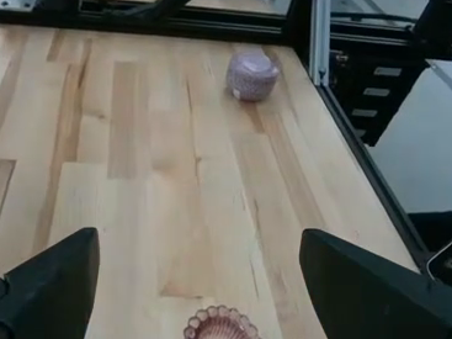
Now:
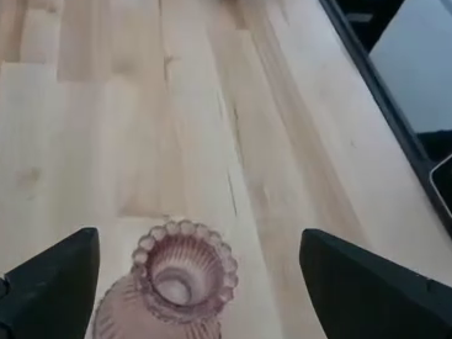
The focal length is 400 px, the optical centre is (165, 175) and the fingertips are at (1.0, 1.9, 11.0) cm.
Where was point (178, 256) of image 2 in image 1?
[216, 333]
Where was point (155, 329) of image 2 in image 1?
out of view
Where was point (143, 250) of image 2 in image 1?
[192, 328]
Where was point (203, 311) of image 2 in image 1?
out of view
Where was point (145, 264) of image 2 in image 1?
out of view
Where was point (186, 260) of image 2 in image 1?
[222, 337]
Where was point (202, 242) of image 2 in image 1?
[235, 322]
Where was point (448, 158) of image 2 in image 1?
[440, 252]
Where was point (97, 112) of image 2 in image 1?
[141, 205]
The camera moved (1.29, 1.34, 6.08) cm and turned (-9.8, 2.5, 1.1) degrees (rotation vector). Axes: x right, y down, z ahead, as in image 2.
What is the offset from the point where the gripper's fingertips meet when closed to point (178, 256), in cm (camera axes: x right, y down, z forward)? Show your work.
Same point in image 1: (216, 333)
Lens distortion: small
With the camera's turn undone = (216, 333) rotated by (9.8, -2.5, -1.1) degrees = (198, 257)
Disparity in x = 198 - 178 = 20 px
Pixels from centre = 198 - 165 = 33 px
Depth = (focal length * move right - pixels from centre * move ahead) / disparity = (400 * 1.29 - 33 * 6.08) / 20 = (516 - 200.64) / 20 = 315.36 / 20 = 15.8 cm
Right of the camera = (x - centre x) * depth / focal length = (178 - 165) * 15.8 / 400 = 0.5 cm
Down from the camera = (y - centre y) * depth / focal length = (256 - 175) * 15.8 / 400 = 3.2 cm
Offset = (right, down, depth) - fingertips = (0.5, 3.2, 15.8) - (1.0, 1.9, 11.0) = (-0.5, 1.3, 4.8) cm
If I closed now, would that point be between the fingertips? no
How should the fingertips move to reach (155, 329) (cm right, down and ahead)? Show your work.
Same point in image 1: out of view, so can't triangulate
Depth by eye ~ 20.6 cm
Right of the camera = (x - centre x) * depth / focal length = (155 - 165) * 20.6 / 400 = -0.5 cm
Down from the camera = (y - centre y) * depth / focal length = (329 - 175) * 20.6 / 400 = 7.9 cm
Offset = (right, down, depth) - fingertips = (-0.5, 7.9, 20.6) - (1.0, 1.9, 11.0) = (-1.5, 6.0, 9.6) cm
If I closed now, would that point be between the fingertips? no
